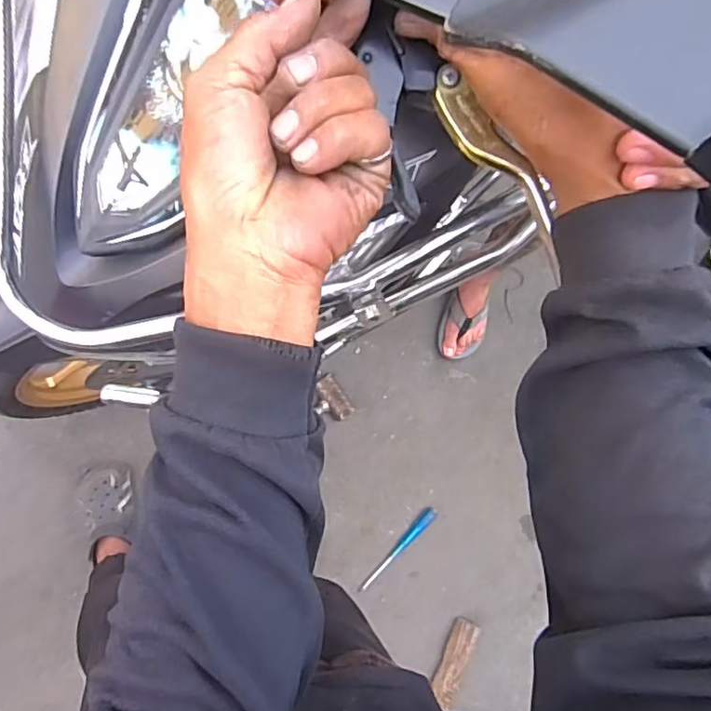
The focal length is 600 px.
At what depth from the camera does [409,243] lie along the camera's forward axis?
47.4 cm

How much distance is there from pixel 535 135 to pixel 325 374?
102.2 centimetres

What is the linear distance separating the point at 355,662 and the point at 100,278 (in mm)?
456

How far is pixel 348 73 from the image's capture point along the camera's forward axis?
0.258 metres

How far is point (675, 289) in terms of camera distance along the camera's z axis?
0.864 feet

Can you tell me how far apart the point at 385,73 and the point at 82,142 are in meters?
0.257

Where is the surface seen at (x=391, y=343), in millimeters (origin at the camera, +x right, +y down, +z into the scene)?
(78, -23, 1322)

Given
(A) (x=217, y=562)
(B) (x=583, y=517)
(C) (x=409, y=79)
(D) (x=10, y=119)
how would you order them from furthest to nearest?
1. (D) (x=10, y=119)
2. (C) (x=409, y=79)
3. (B) (x=583, y=517)
4. (A) (x=217, y=562)

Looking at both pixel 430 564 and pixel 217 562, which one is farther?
pixel 430 564

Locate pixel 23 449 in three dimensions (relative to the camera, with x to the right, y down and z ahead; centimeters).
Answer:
(-68.9, 19.7, 120.2)

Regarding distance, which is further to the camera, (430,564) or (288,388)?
(430,564)

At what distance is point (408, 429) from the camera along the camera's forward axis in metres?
1.349

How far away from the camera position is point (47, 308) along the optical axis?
1.697ft

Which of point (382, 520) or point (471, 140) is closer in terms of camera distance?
point (471, 140)

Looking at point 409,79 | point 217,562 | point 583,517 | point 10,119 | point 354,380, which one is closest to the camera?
point 217,562

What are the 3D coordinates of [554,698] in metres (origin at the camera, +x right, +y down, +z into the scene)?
(0.093, 0.161, 0.272)

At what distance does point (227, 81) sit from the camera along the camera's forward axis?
9.43 inches

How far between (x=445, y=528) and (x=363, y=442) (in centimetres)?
28.8

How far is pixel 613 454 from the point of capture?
0.273 meters

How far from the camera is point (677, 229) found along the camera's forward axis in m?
0.284

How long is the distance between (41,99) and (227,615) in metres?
0.422

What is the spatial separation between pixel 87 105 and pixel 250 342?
311 mm

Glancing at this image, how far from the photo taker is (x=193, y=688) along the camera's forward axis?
23.1 centimetres
